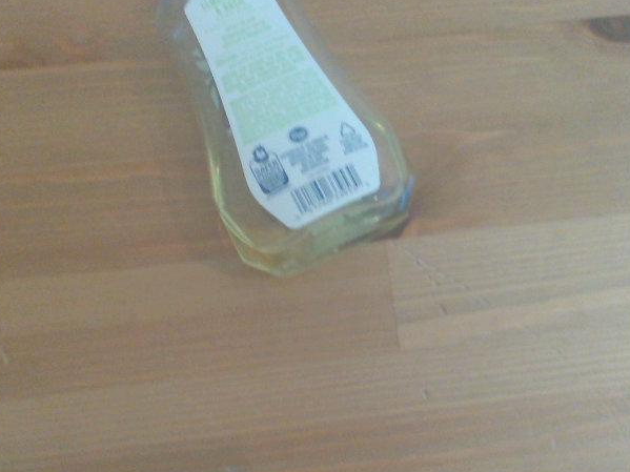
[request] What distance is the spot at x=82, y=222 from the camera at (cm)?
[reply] I'd estimate 26.0 cm.
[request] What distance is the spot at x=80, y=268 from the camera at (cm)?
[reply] I'd estimate 25.6 cm.
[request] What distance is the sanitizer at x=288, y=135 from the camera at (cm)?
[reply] I'd estimate 23.2 cm.
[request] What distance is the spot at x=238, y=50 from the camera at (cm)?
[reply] I'd estimate 24.2 cm.
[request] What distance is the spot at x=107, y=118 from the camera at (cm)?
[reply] I'd estimate 26.9 cm.
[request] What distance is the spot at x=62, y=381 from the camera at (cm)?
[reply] I'd estimate 24.7 cm.
